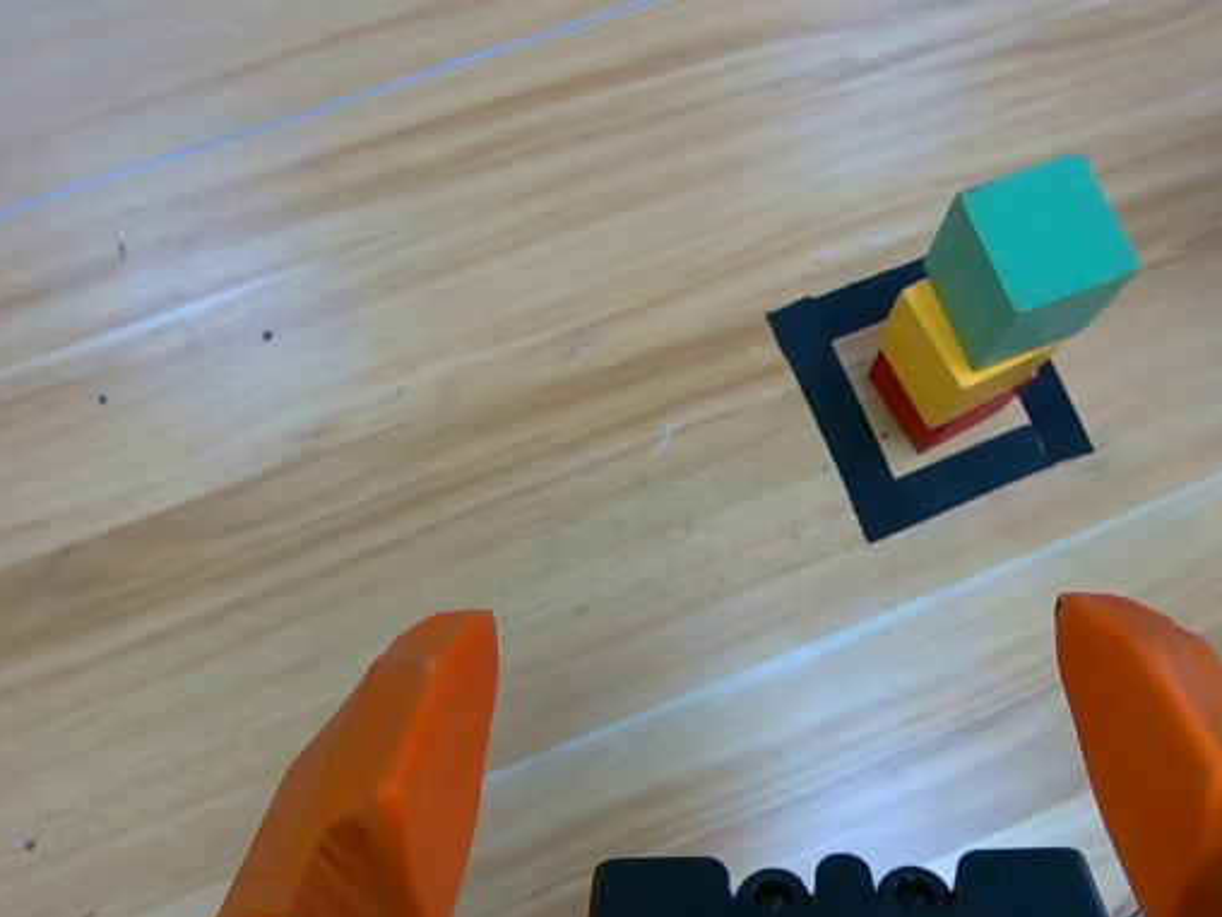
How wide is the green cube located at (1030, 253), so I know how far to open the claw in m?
About 0.055 m.

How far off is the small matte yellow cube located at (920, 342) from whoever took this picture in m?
About 0.310 m.

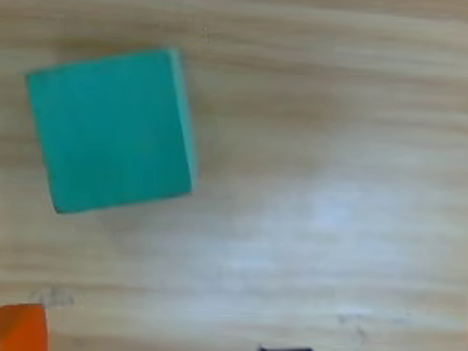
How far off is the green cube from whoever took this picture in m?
About 0.197 m.

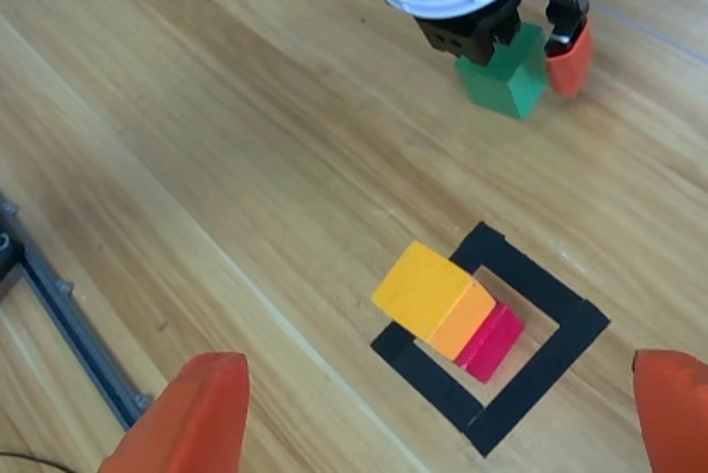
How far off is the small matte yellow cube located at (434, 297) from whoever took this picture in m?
About 0.318 m.

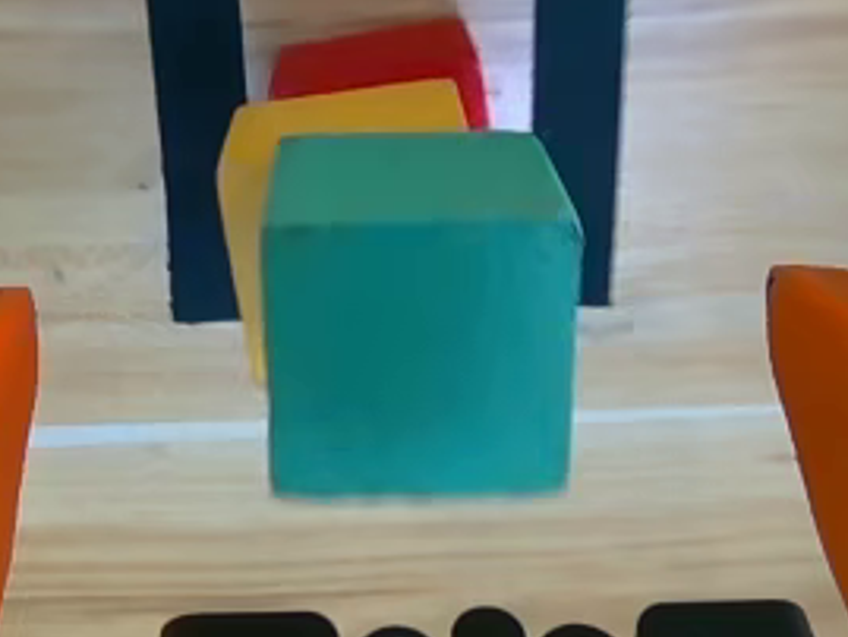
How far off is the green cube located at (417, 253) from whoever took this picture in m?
About 0.155 m.

